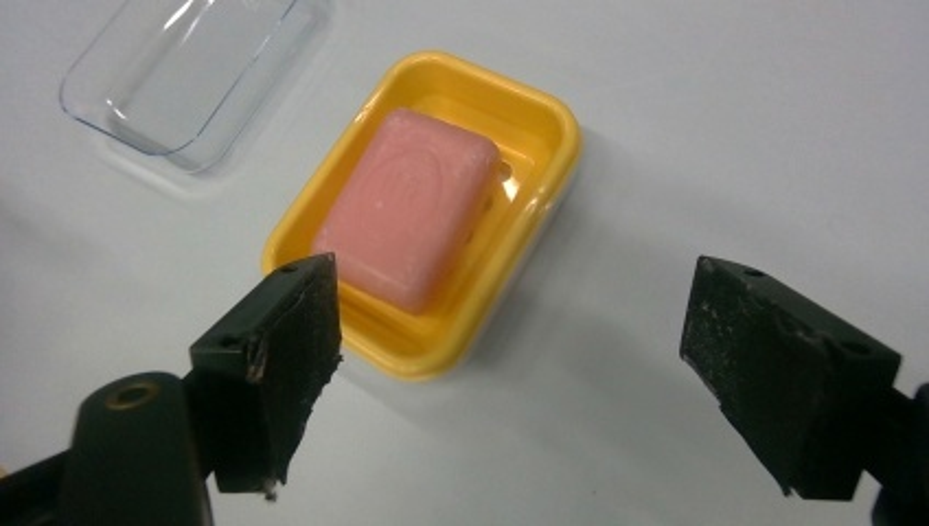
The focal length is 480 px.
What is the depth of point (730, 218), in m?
0.209
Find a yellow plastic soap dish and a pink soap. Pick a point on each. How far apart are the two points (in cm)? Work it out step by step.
Yellow plastic soap dish: at (415, 345), depth: about 18.6 cm
Pink soap: at (395, 231), depth: about 18.3 cm
Difference across the image: about 4.5 cm
Depth difference = 18.6 - 18.3 = 0.3 cm
Total distance = sqrt(difference across the image^2 + depth difference^2) = sqrt(4.5^2 + 0.3^2) = 4.5 cm
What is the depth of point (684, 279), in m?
0.204
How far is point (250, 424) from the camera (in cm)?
6.8
